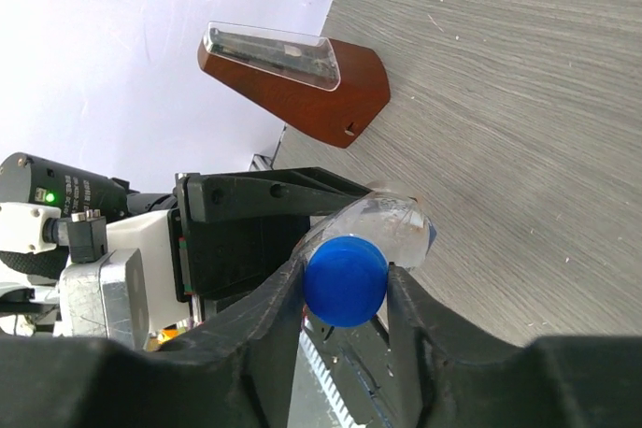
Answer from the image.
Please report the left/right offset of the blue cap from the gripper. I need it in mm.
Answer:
right 2 millimetres
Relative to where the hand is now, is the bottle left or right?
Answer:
right
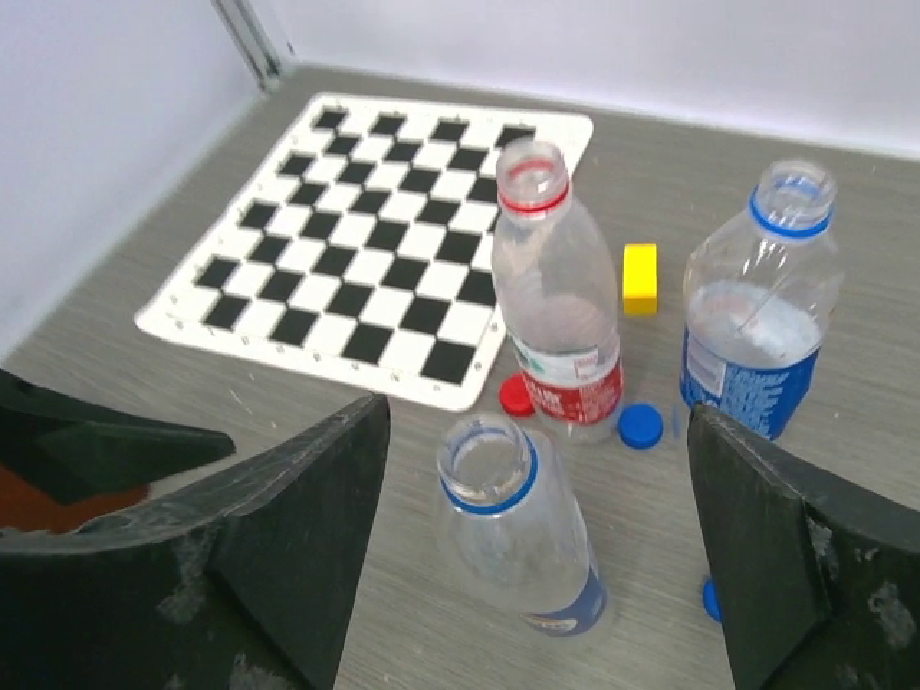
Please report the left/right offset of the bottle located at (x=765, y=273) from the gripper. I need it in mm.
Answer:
right 92 millimetres
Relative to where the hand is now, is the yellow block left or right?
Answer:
right
